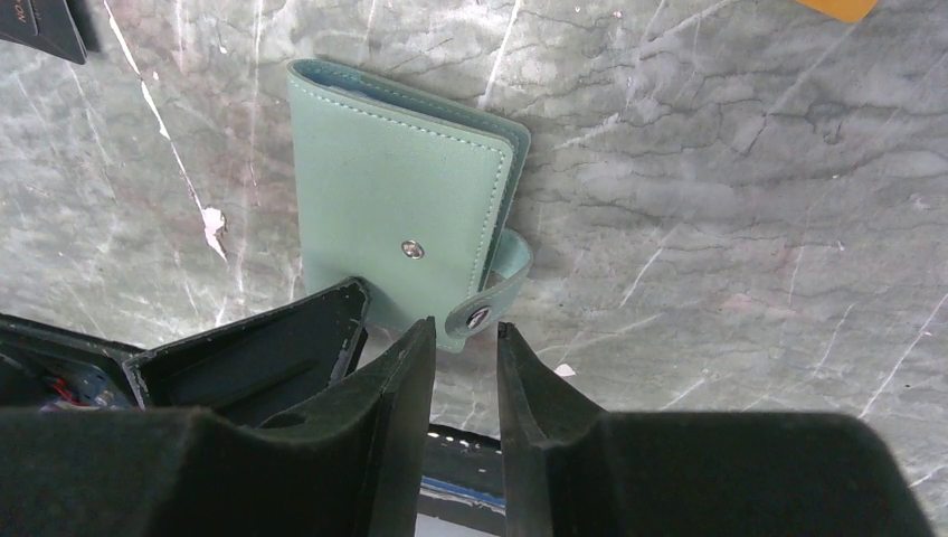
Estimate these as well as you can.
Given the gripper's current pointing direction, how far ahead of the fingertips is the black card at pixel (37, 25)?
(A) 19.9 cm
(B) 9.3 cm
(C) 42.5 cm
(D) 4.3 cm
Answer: B
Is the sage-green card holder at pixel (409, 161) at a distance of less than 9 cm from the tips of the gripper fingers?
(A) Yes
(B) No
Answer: A
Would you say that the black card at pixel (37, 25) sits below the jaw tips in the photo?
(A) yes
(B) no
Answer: B
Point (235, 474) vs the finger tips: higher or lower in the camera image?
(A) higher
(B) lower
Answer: B
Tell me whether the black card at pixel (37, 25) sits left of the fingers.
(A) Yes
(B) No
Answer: A
